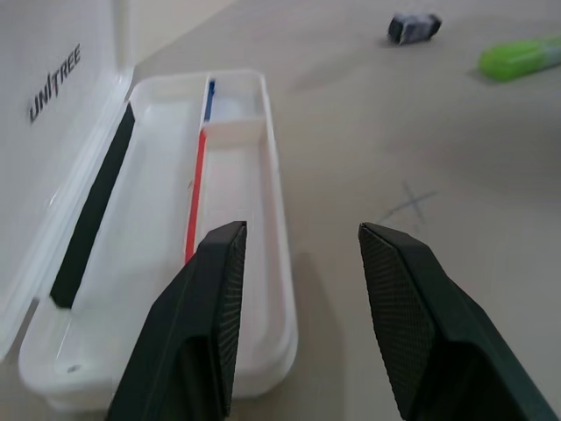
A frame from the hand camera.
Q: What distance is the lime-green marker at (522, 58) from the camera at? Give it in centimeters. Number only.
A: 21.7
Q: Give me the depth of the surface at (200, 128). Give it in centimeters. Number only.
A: 18.3
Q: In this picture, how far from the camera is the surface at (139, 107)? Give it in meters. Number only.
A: 0.216
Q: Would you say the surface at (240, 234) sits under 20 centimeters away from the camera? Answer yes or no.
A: Yes.
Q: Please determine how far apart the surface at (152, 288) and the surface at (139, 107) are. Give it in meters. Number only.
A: 0.134
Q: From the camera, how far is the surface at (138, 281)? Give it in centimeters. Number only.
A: 13.3
